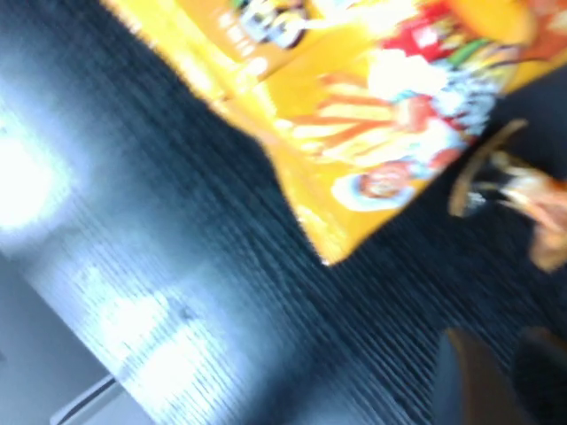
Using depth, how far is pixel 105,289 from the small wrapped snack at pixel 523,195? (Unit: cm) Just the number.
23.8

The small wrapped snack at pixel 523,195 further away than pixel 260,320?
No.

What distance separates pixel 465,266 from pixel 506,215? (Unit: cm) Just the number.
3.4

